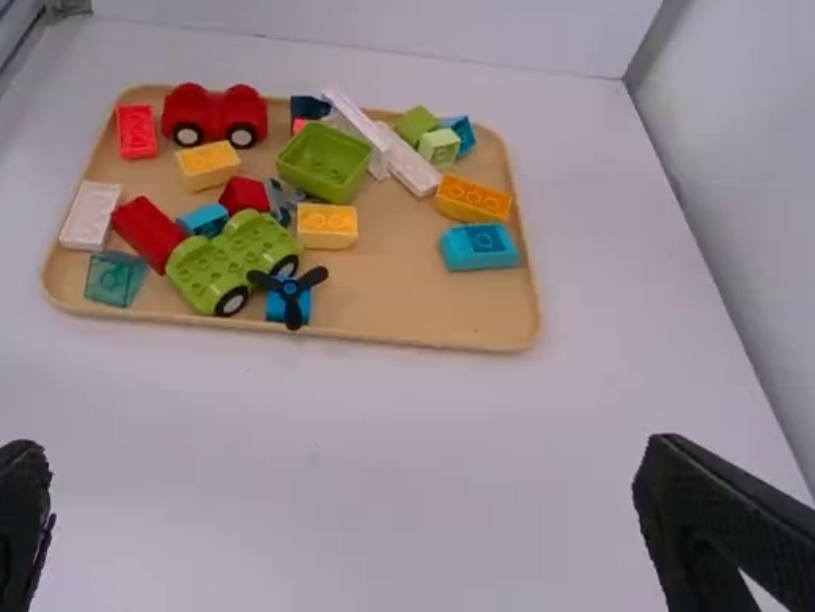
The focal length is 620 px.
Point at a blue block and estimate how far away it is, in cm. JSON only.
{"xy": [472, 246], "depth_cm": 50.8}
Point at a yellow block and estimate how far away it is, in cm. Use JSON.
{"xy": [326, 227], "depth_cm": 49.7}
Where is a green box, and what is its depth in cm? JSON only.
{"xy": [321, 161], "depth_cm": 54.8}
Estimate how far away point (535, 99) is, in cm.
69.7
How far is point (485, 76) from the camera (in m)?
0.71
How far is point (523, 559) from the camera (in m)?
0.37
